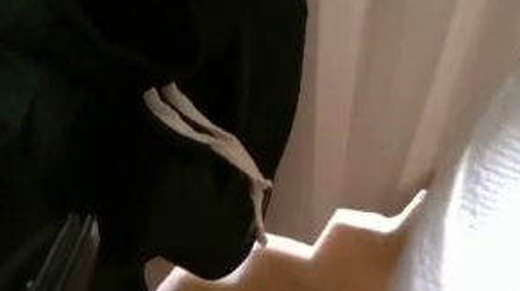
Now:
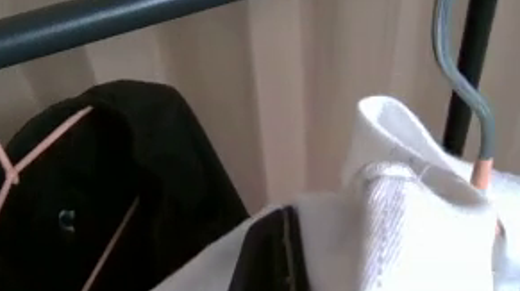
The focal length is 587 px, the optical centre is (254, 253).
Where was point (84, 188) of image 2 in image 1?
out of view
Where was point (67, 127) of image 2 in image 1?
out of view
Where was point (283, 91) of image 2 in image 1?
out of view
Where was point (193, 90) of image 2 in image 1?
out of view
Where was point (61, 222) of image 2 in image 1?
out of view
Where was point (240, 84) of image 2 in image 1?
out of view
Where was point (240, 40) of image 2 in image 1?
out of view
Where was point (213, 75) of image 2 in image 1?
out of view
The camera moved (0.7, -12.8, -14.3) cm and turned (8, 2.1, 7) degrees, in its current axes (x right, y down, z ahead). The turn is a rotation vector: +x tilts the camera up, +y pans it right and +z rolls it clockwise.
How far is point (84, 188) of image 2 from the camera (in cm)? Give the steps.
In image 1: out of view, so can't triangulate
Estimated depth: about 45.6 cm
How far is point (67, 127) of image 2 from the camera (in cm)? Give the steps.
In image 1: out of view, so can't triangulate
Estimated depth: about 39.9 cm
